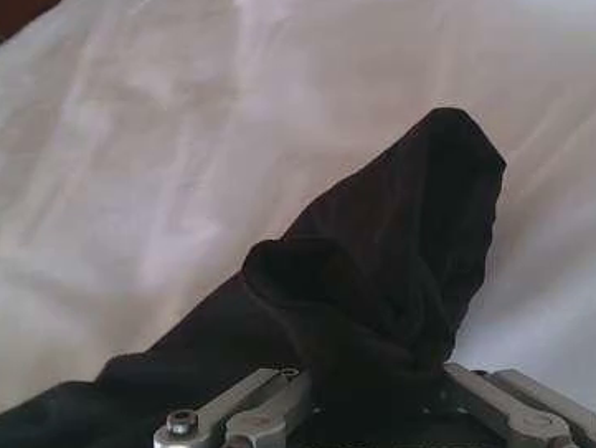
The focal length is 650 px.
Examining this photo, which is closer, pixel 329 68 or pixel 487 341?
pixel 487 341

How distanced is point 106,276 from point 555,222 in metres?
0.309

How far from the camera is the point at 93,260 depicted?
0.479 meters

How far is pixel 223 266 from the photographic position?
383 millimetres

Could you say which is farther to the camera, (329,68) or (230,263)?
(329,68)

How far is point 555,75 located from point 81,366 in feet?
1.061

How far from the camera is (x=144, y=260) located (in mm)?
440

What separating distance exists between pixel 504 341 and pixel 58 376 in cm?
29.0

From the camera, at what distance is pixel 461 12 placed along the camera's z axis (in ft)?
1.325

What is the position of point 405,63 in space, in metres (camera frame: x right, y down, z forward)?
(0.068, -0.102, 0.403)

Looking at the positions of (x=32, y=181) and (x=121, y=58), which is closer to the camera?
(x=32, y=181)

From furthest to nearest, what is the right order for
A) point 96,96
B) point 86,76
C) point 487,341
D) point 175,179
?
1. point 86,76
2. point 96,96
3. point 175,179
4. point 487,341

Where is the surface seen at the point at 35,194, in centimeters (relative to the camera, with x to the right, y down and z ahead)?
(-25.0, -2.9, 63.5)

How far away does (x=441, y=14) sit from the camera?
0.417 m

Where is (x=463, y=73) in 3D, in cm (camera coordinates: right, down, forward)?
(9.6, -8.7, 36.5)

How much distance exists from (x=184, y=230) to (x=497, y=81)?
21.9 cm

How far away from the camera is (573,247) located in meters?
0.249

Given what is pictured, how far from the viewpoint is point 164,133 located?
55.2 centimetres

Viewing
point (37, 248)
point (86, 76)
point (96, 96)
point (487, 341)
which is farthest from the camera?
point (86, 76)

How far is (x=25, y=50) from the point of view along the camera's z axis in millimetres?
1268

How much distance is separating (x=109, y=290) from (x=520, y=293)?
0.944 feet

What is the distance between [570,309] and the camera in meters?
0.234

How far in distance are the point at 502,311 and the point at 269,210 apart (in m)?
0.179
